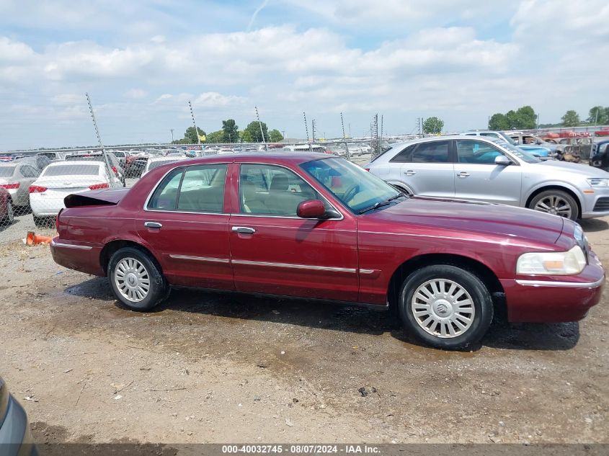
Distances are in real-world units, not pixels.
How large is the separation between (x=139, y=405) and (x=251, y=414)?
838 mm

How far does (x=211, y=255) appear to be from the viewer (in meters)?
4.60

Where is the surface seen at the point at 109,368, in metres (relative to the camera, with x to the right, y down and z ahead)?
(-1.62, 1.17, 3.93)

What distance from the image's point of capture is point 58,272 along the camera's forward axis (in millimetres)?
6980

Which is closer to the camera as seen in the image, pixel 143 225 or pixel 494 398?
pixel 494 398

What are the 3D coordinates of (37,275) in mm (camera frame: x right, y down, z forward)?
(-3896, 695, 6891)

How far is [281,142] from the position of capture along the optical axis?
57.9 feet

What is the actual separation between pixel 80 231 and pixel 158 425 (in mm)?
2944

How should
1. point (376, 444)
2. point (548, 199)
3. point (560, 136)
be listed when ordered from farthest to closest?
point (560, 136), point (548, 199), point (376, 444)

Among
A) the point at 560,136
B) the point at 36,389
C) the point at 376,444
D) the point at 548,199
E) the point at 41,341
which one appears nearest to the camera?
the point at 376,444

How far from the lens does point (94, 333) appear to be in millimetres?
4684

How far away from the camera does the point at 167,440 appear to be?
2947 millimetres

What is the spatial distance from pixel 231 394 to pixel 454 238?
2.07 meters

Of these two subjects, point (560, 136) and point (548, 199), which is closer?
point (548, 199)

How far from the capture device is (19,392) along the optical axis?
3.64 m

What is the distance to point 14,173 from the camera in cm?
1302

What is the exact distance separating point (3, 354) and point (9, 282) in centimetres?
274

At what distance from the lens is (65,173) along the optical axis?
35.6 ft

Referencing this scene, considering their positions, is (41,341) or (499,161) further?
(499,161)

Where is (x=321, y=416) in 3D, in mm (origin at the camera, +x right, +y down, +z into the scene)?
(114, 1242, 3102)

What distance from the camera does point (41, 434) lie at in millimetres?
3107

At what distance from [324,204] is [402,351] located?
1.41m

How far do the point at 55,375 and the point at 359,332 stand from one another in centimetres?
262
